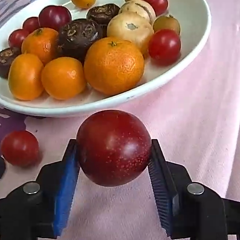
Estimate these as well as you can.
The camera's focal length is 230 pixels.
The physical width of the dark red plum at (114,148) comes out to 4 cm.
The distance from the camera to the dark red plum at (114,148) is 10 cm.
